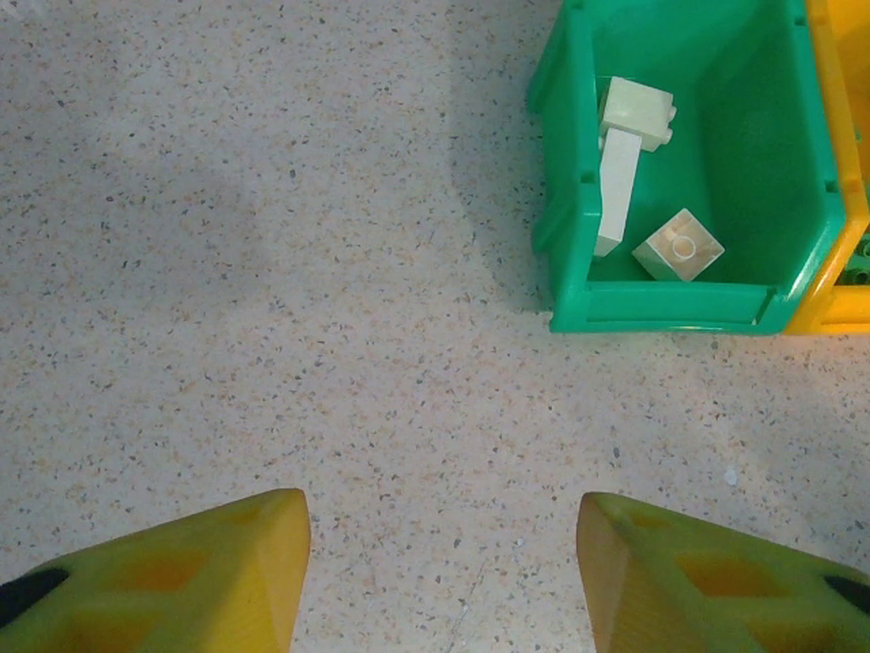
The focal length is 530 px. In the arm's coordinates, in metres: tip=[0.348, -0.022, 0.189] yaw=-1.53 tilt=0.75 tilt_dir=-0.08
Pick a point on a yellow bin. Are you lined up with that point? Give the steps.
Yellow bin: pixel (832, 309)
Where the gripper would land if lowered vertically: (403, 489)
Offset right in the image ≈ 0.210 m
Offset up in the image ≈ 0.088 m
Image right, in the arm's axes = (cos(yaw), sin(yaw)) = (cos(-1.53), sin(-1.53)) = (0.041, -0.999)
Image up, in the arm's axes = (-sin(yaw), cos(yaw)) = (0.999, 0.041)
Move = offset right * image right + offset up * image up = 0.210 * (0.041, -0.999) + 0.088 * (0.999, 0.041) = (0.097, -0.206) m
Target = tip + move = (0.348, -0.022) + (0.097, -0.206) = (0.445, -0.228) m
Length of the move = sqrt(0.097^2 + (-0.206)^2) = 0.228 m
Lined up (within 0.02 m)? 0.228 >= 0.02, so no
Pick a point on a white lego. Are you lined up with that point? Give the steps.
White lego: pixel (681, 250)
Where the gripper would land if lowered vertically: (403, 489)
Offset right in the image ≈ 0.144 m
Offset up in the image ≈ 0.123 m
Image right, in the arm's axes = (cos(yaw), sin(yaw)) = (cos(-1.53), sin(-1.53)) = (0.041, -0.999)
Image up, in the arm's axes = (-sin(yaw), cos(yaw)) = (0.999, 0.041)
Move = offset right * image right + offset up * image up = 0.144 * (0.041, -0.999) + 0.123 * (0.999, 0.041) = (0.129, -0.139) m
Target = tip + move = (0.348, -0.022) + (0.129, -0.139) = (0.477, -0.161) m
Length of the move = sqrt(0.129^2 + (-0.139)^2) = 0.190 m
Lined up (within 0.02 m)? 0.190 >= 0.02, so no
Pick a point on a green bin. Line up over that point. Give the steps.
Green bin: pixel (748, 162)
Where the gripper would land if lowered vertically: (403, 489)
Offset right in the image ≈ 0.174 m
Offset up in the image ≈ 0.165 m
Image right, in the arm's axes = (cos(yaw), sin(yaw)) = (cos(-1.53), sin(-1.53)) = (0.041, -0.999)
Image up, in the arm's axes = (-sin(yaw), cos(yaw)) = (0.999, 0.041)
Move = offset right * image right + offset up * image up = 0.174 * (0.041, -0.999) + 0.165 * (0.999, 0.041) = (0.172, -0.167) m
Target = tip + move = (0.348, -0.022) + (0.172, -0.167) = (0.520, -0.189) m
Length of the move = sqrt(0.172^2 + (-0.167)^2) = 0.240 m
Lined up before moving (within 0.02 m)? 0.240 >= 0.02, so no
